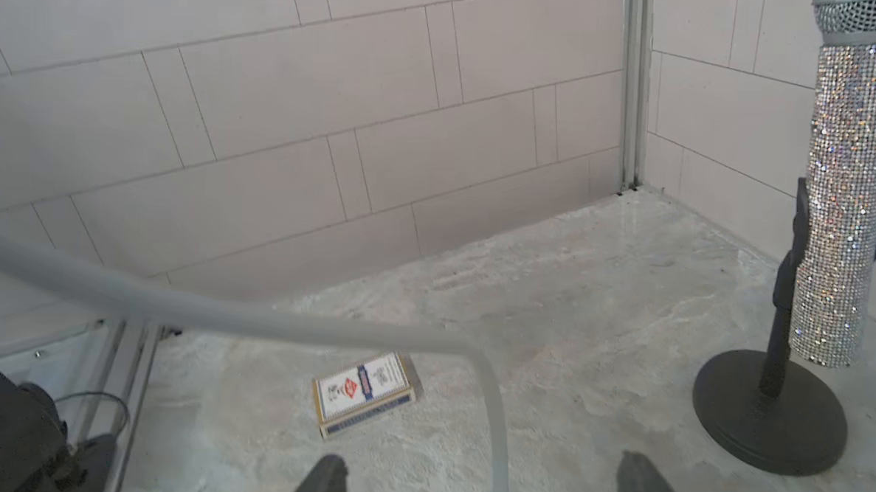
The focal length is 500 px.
- Suppose both were swapped for identical balls at the same spots. Which ball would appear tinier, the card deck seen at column 364, row 393 or the glittery microphone seen at column 851, row 198?
- the card deck
- If the frame were rotated by one half-turn, where would the glittery microphone seen at column 851, row 198 sit relative to the card deck seen at column 364, row 393, right or left?
- left
- If the gripper moved left, as seen from its wrist camera, would that carry it toward the card deck seen at column 364, row 393?
- yes
- With view-space z negative in front of the camera, would the card deck seen at column 364, row 393 or the glittery microphone seen at column 851, row 198 have a z of smaller magnitude? Answer the card deck seen at column 364, row 393 or the glittery microphone seen at column 851, row 198.
- the glittery microphone
